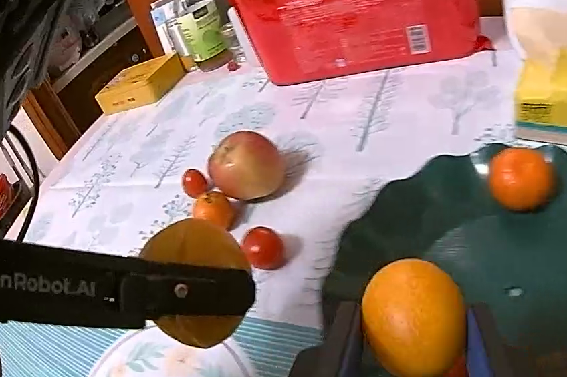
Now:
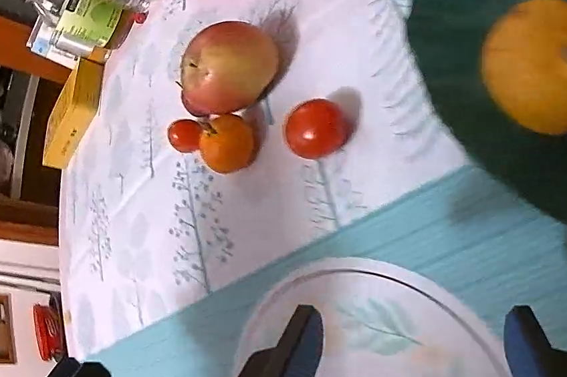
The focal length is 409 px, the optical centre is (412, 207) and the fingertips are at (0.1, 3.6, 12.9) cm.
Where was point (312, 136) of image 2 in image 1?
[257, 251]
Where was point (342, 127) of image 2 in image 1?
[278, 258]
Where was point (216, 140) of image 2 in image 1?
[206, 207]
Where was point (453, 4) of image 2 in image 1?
[386, 230]
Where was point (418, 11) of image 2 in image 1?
[362, 222]
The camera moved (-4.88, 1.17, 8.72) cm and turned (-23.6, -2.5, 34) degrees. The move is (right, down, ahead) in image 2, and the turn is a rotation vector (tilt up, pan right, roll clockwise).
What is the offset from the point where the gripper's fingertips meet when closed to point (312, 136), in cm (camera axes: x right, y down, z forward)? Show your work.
Match in image 1: (257, 251)
Lens distortion: too large to triangulate
Estimated depth ≈ 20.9 cm
Right of the camera ≈ -5.3 cm
Down from the camera ≈ -3.7 cm
Offset = (right, down, depth) - fingertips = (-5.3, -3.7, 20.9) - (0.1, 3.6, 12.9) = (-5.4, -7.3, 8.0) cm
If I closed now, would that point be between the fingertips? no
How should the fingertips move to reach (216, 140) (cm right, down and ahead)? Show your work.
Match in image 1: (206, 207)
Lens distortion: too large to triangulate
Estimated depth ≈ 23.6 cm
Right of the camera ≈ -12.4 cm
Down from the camera ≈ -4.3 cm
Offset = (right, down, depth) - fingertips = (-12.4, -4.3, 23.6) - (0.1, 3.6, 12.9) = (-12.5, -7.9, 10.7) cm
If I closed now, would that point be between the fingertips? no
